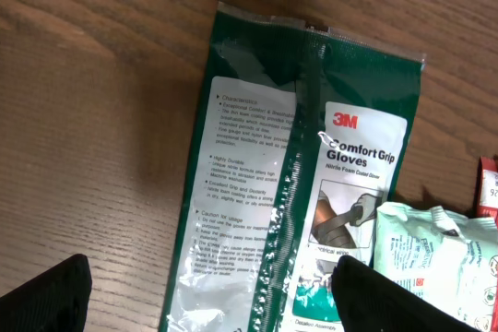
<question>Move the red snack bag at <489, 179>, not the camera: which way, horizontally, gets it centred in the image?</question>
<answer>Left.</answer>
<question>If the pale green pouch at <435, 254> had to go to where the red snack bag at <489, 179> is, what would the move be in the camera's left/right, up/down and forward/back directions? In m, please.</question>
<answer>Right: 0.051 m, then up: 0.045 m, then forward: 0.020 m.</answer>
